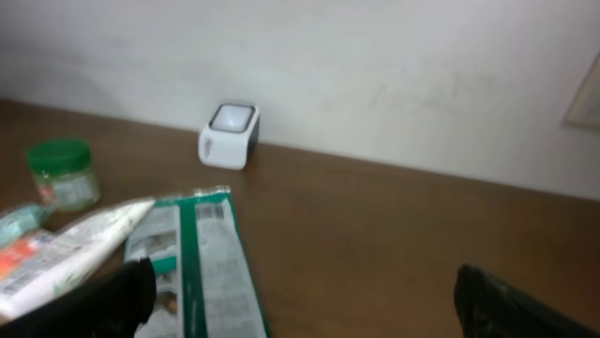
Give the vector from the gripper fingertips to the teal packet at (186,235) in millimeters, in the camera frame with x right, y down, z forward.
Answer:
-137, 48, 278
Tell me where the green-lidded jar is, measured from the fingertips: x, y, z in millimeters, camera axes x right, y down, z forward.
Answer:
-300, -46, 286
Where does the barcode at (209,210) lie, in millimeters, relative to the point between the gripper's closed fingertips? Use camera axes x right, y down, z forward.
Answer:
-121, 24, 325
